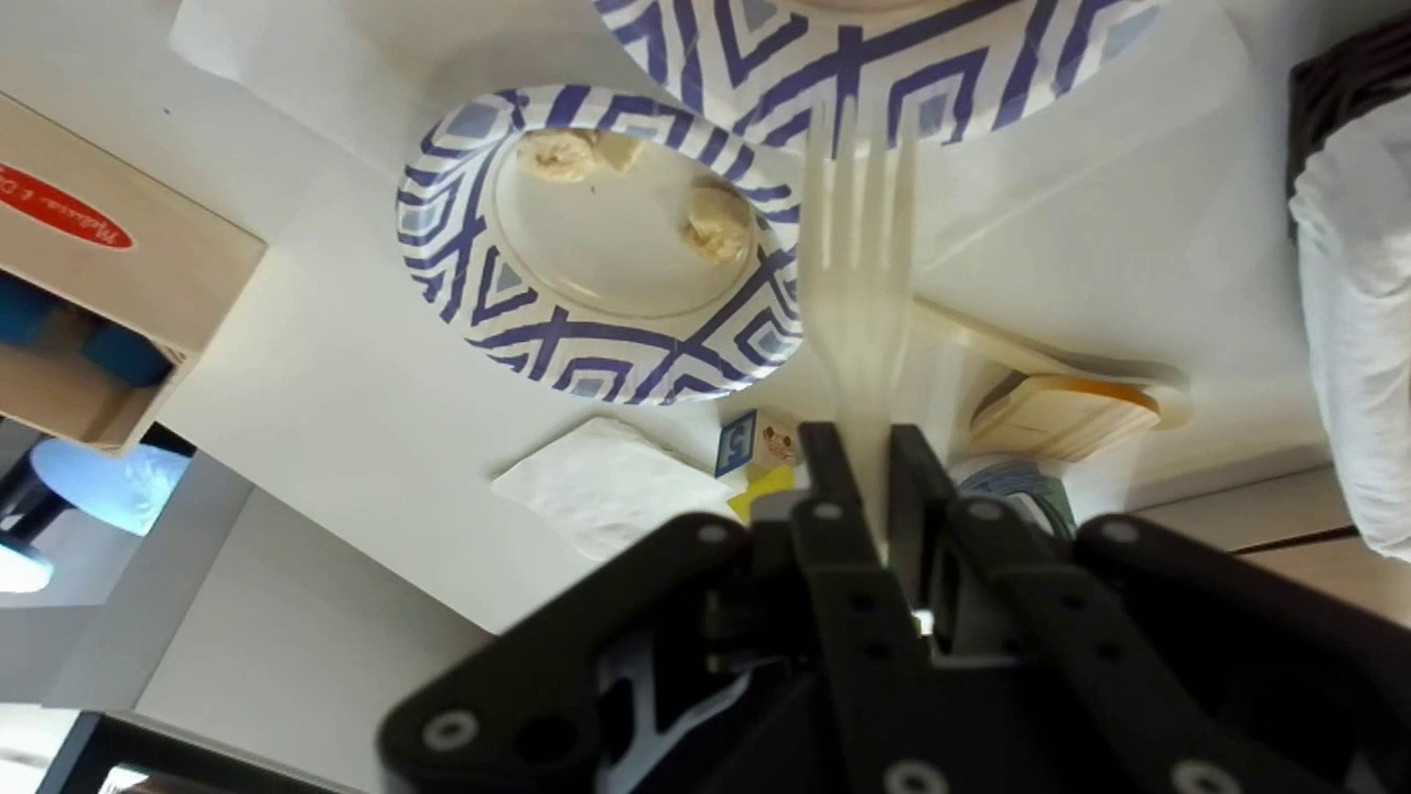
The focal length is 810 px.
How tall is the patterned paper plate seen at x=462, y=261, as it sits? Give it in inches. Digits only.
1.4
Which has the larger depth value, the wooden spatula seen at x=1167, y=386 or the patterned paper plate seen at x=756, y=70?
wooden spatula
